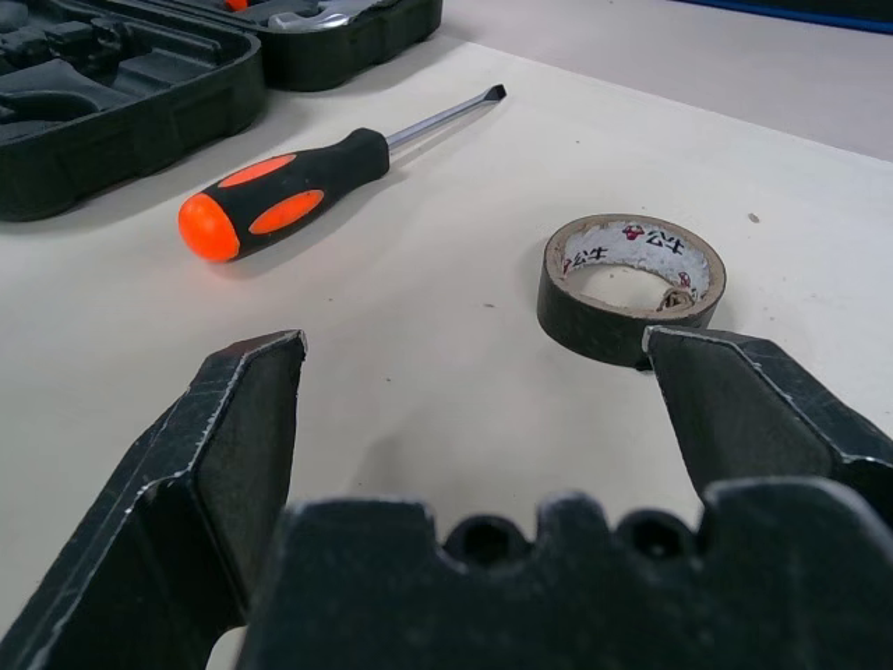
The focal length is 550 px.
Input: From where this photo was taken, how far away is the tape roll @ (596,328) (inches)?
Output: Approx. 5.8 inches.
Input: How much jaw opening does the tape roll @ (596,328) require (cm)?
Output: Approx. 4.7 centimeters.
